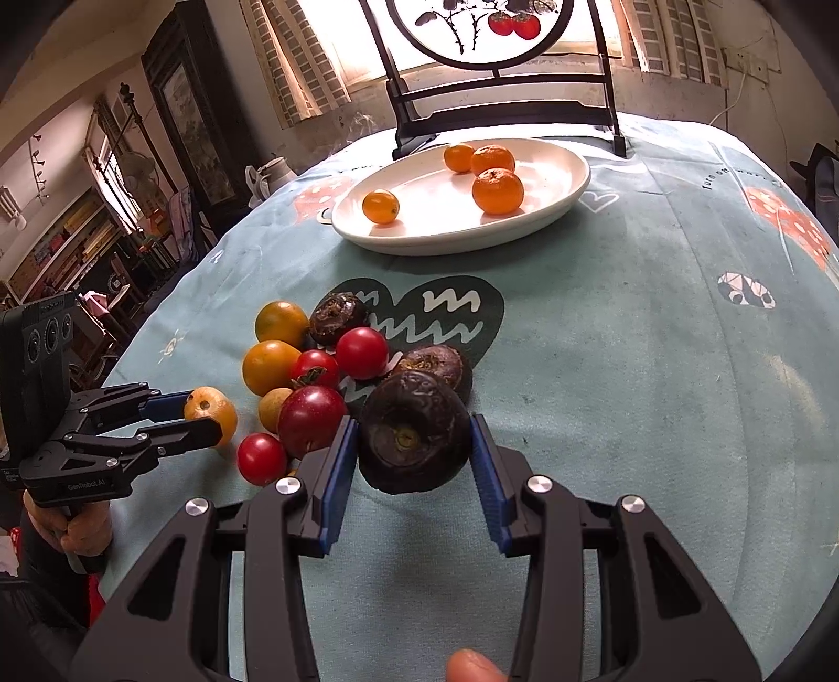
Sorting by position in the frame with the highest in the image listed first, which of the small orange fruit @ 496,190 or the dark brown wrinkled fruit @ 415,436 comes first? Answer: the small orange fruit
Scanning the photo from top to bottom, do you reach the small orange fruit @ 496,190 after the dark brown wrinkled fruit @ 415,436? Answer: no
